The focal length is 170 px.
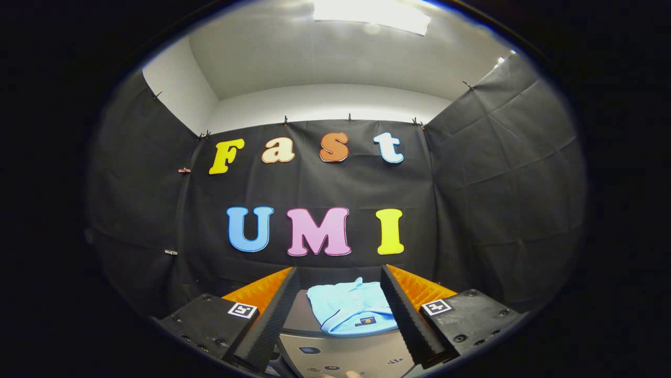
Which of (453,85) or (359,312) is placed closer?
(359,312)

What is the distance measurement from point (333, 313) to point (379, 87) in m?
2.805

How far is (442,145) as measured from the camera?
3.033ft

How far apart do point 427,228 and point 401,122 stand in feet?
3.171

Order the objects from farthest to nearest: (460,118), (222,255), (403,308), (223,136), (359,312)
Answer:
(223,136)
(222,255)
(460,118)
(359,312)
(403,308)

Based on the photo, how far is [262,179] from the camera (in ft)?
3.379

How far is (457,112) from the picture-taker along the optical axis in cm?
75.1

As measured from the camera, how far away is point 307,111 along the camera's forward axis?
5.760 ft

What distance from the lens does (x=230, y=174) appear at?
104.1 centimetres

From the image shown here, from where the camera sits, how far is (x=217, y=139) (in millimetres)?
1172

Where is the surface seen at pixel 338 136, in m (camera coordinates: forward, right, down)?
(1.155, -0.009, -0.486)

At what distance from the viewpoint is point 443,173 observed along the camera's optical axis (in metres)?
0.921

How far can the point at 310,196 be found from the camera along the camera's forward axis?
3.251ft

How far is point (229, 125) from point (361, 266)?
2.293 meters

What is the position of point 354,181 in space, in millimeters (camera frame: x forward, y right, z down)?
(1027, 84, -100)

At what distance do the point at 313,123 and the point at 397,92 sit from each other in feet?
5.676

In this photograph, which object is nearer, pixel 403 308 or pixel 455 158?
pixel 403 308

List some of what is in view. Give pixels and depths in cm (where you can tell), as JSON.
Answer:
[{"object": "washing machine", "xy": [341, 357]}, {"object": "blue shirt", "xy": [350, 309], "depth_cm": 32.9}]
